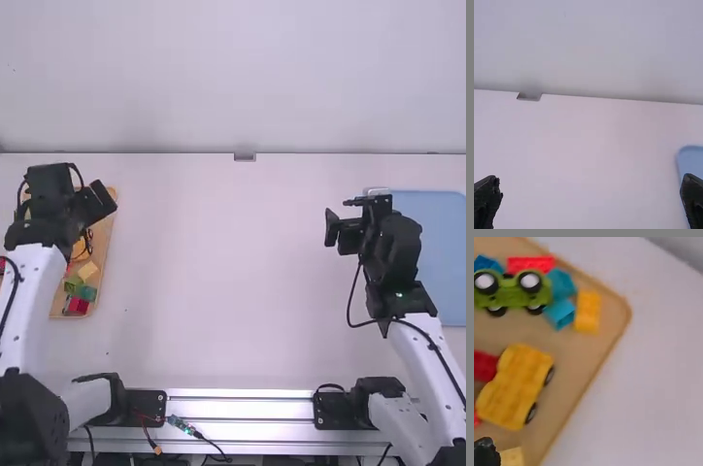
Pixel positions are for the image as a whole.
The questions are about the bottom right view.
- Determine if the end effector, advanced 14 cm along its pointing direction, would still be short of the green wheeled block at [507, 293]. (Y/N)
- Y
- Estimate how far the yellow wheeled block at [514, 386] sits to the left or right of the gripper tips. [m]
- 0.118 m to the left
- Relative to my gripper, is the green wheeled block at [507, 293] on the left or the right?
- left
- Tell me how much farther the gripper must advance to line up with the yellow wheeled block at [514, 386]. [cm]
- 17.7 cm
